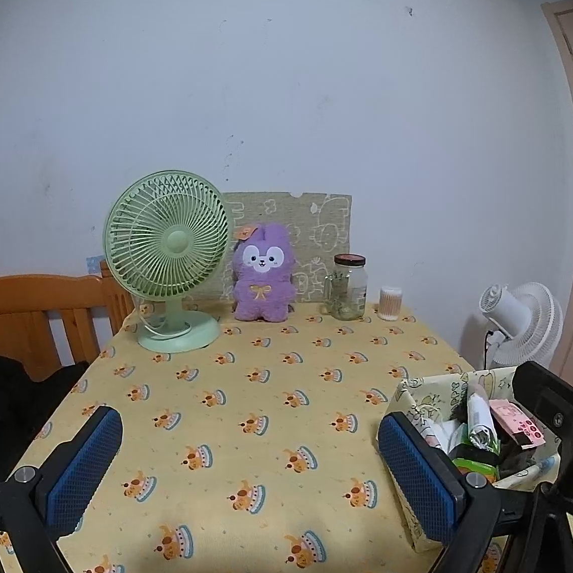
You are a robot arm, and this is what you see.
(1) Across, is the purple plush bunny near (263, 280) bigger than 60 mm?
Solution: yep
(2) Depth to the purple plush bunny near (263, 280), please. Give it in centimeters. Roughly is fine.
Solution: The depth is 67 cm.
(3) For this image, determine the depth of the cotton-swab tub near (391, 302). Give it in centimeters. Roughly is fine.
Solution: The depth is 67 cm.
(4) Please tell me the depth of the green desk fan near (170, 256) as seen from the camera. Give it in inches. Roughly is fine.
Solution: Roughly 18 in.
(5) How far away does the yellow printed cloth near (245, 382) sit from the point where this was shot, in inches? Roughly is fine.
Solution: Around 19 in.
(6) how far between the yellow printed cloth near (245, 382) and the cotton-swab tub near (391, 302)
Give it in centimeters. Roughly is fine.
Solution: About 41 cm apart.
